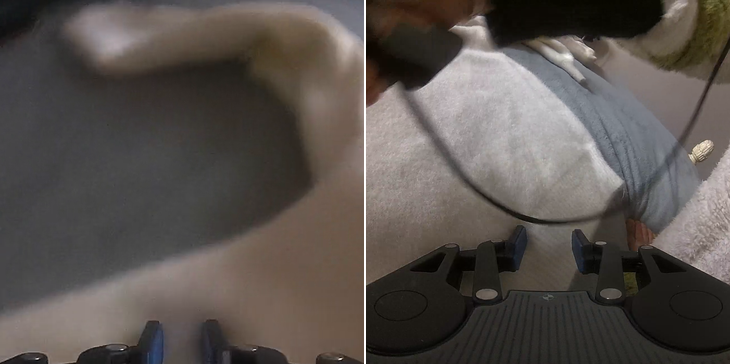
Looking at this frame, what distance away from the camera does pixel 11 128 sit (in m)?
0.265

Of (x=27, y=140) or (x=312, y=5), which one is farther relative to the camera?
(x=312, y=5)

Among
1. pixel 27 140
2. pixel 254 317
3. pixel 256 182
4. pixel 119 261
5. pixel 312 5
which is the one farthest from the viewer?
pixel 312 5

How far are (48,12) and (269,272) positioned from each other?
0.428 meters

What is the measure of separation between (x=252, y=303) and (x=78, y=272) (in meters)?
0.084

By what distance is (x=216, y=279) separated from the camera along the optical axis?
0.153 metres

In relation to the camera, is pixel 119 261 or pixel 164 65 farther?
pixel 164 65

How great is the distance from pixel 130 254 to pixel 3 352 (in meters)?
0.077

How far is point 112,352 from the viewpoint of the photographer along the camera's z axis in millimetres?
91

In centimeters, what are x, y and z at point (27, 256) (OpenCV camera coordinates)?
(-8.0, 3.6, 18.6)

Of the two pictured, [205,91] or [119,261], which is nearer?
[119,261]

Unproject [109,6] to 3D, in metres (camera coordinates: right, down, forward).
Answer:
(-0.084, -0.208, 0.418)

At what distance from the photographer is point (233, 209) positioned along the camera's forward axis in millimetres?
201

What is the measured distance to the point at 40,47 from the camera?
14.13 inches

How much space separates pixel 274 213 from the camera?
0.197 meters

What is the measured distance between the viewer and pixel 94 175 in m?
0.222

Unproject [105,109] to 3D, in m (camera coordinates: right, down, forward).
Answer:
(-0.054, -0.052, 0.269)

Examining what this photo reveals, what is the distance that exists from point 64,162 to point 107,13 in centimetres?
24.5

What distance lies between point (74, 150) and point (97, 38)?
0.164 metres

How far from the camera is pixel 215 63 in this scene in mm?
307

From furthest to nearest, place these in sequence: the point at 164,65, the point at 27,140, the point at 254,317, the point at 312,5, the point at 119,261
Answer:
1. the point at 312,5
2. the point at 164,65
3. the point at 27,140
4. the point at 119,261
5. the point at 254,317

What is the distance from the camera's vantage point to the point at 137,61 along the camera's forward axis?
11.97 inches
